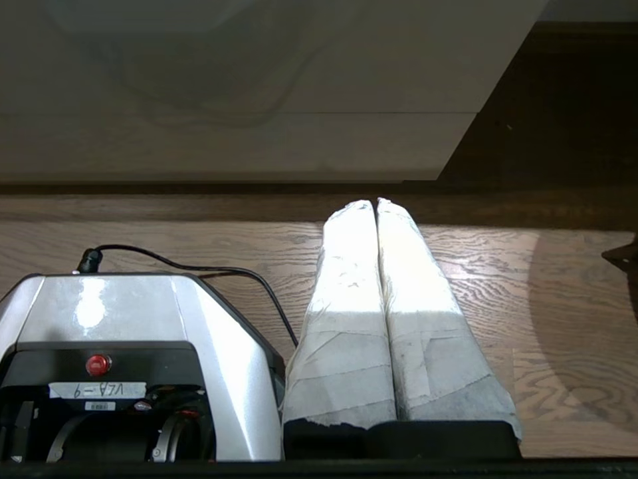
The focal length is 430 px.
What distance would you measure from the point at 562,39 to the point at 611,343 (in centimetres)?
66.0

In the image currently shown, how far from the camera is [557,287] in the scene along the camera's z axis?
2.650 ft

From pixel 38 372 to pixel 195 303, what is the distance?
0.226 metres

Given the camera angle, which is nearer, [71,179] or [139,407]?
[139,407]

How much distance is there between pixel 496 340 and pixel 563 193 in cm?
33.0

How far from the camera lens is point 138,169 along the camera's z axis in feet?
2.551

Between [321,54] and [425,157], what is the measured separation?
12.73 inches

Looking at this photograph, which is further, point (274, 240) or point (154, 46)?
point (274, 240)

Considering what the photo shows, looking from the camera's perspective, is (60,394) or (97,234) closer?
(60,394)

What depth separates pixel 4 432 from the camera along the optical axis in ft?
1.888

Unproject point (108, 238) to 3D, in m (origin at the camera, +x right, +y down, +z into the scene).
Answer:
(-0.422, -0.002, 0.885)

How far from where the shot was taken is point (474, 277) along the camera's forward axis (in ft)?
2.688

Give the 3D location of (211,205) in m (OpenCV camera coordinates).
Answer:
(-0.217, -0.068, 0.887)

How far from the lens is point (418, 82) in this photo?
20.19 inches

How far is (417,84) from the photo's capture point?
51.6 cm

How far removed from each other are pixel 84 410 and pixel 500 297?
708 millimetres

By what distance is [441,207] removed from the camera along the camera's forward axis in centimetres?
85.5

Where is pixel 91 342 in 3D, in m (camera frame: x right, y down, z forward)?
(-0.305, 0.138, 0.590)

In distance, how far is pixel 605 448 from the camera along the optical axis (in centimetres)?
75.3

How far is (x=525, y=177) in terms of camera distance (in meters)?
0.857

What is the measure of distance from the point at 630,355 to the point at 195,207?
2.936ft
